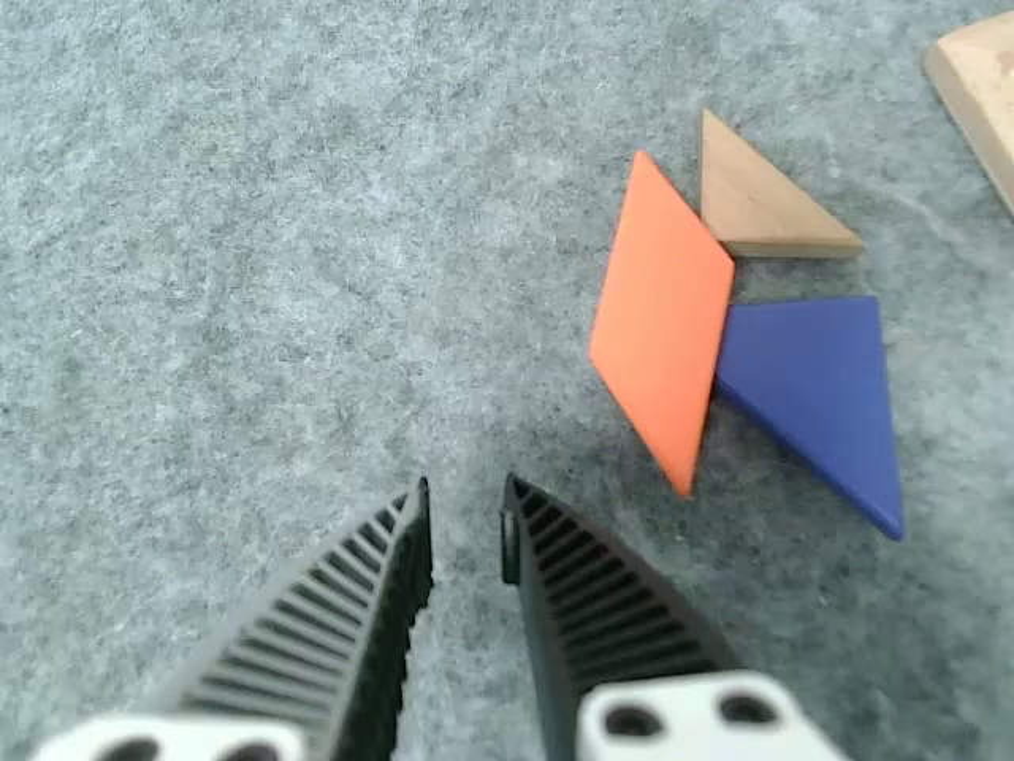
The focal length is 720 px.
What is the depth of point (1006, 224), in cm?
14.0
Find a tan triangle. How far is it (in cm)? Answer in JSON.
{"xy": [761, 206], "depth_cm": 14.8}
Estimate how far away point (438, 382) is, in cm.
16.3
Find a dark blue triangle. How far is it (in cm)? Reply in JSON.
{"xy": [818, 389], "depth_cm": 13.9}
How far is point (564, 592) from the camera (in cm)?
9.7
